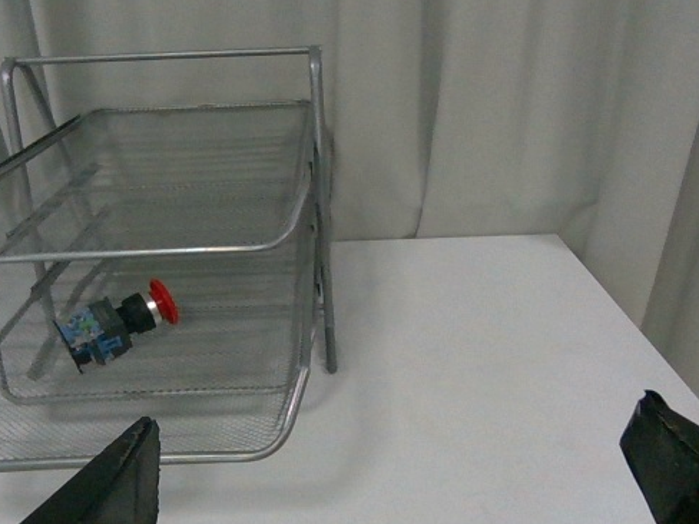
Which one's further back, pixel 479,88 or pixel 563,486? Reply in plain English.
That's pixel 479,88.
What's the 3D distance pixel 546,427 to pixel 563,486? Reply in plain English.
approx 6.0 cm
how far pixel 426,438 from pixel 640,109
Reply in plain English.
roughly 45.3 cm
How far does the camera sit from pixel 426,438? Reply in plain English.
Approximately 45.0 cm.
